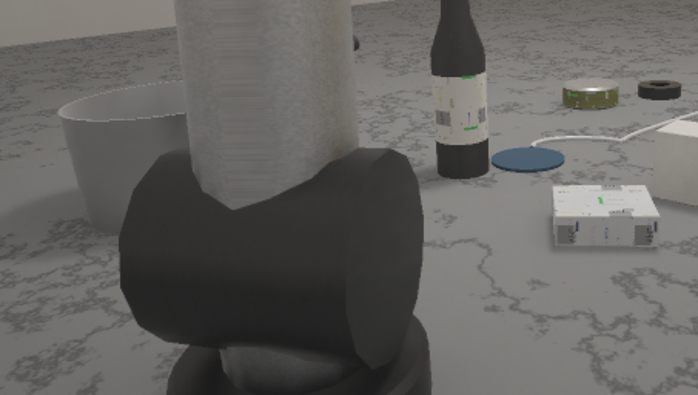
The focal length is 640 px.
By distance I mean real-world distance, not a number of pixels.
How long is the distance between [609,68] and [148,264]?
1.128m

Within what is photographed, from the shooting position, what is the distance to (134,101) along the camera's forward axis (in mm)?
779

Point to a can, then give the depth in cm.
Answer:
[590, 94], 91.5 cm

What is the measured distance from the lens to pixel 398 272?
33.7 cm

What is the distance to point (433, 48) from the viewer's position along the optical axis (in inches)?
26.54

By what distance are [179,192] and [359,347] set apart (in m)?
0.113

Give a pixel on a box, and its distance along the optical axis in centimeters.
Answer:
(604,216), 50.2 centimeters

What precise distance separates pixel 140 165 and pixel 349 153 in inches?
14.20

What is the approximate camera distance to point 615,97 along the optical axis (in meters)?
0.925

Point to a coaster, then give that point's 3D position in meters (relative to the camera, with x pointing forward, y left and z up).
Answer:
(527,159), at (0.730, -0.210, 0.044)

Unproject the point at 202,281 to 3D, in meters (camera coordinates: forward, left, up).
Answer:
(0.308, 0.065, -0.038)

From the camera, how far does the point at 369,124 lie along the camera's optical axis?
0.978 m

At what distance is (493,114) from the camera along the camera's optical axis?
95.8 cm

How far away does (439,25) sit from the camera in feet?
2.189

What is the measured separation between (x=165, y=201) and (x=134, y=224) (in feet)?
0.060

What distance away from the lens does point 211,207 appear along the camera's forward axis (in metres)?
0.310

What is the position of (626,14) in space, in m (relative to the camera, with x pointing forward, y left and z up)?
(2.094, -0.964, 0.636)
